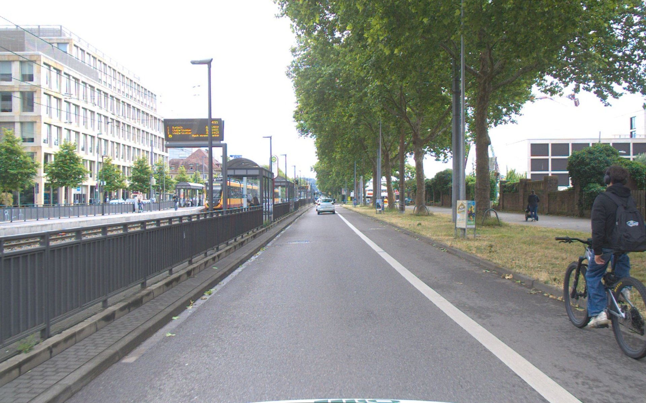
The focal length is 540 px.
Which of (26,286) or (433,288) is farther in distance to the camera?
(433,288)

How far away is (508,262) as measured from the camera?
1130 cm

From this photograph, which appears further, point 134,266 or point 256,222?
point 256,222

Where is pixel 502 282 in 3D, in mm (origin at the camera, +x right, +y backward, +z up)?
(3091, -9643, -1432)

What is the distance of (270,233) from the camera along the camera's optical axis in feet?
72.9

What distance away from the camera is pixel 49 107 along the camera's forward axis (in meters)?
71.5

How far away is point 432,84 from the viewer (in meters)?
33.6

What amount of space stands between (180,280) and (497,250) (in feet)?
26.4

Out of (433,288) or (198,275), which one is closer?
(433,288)

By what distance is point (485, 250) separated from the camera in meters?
13.9

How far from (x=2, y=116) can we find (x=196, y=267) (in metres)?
71.9

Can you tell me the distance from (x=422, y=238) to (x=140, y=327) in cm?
1348

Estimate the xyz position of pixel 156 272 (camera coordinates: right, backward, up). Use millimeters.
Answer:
(-2655, -8397, -1099)

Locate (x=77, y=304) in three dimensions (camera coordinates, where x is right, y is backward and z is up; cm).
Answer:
(-263, -570, -106)

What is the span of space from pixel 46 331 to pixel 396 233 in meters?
17.4

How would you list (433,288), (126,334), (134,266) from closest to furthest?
(126,334), (134,266), (433,288)

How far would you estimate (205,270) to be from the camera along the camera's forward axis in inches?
432

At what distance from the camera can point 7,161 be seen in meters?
49.8

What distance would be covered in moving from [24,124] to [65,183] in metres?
14.1

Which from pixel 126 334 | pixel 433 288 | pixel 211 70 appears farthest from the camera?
pixel 211 70

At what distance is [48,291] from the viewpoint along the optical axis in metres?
5.02

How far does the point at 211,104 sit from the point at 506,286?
8.37 m

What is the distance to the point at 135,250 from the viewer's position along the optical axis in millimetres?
7452
